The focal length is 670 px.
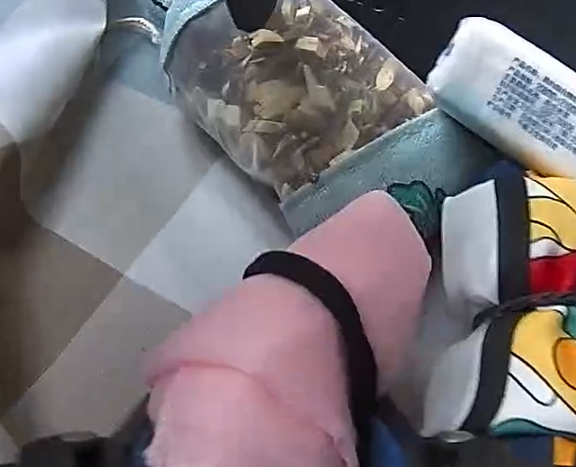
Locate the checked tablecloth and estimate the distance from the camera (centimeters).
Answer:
(37, 229), 18.9 centimeters

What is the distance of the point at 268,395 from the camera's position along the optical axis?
10.8 cm

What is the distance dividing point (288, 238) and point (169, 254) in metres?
0.034

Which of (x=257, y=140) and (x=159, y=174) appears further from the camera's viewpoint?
(x=159, y=174)

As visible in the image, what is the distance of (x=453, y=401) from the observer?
143 millimetres

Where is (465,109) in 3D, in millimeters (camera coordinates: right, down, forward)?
(45, -32, 166)

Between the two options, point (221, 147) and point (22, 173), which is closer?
point (22, 173)

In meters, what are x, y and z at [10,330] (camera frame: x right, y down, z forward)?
(-0.073, 0.025, 0.166)

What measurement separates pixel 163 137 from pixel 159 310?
0.063 m

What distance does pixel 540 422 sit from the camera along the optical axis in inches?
4.85

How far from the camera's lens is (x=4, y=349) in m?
0.162

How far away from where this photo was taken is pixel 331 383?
0.113m

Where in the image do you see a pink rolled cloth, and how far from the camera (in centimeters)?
(277, 399), 10.8 centimeters

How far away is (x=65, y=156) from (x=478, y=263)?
0.131 m

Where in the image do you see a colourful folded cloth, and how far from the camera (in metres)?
(537,318), 0.139 metres

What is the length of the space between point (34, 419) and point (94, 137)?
9.7 cm

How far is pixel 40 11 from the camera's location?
0.730ft

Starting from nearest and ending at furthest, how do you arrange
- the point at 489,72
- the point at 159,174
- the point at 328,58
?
1. the point at 489,72
2. the point at 328,58
3. the point at 159,174

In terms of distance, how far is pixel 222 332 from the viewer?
11.6cm

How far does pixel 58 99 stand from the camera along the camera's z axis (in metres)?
0.207
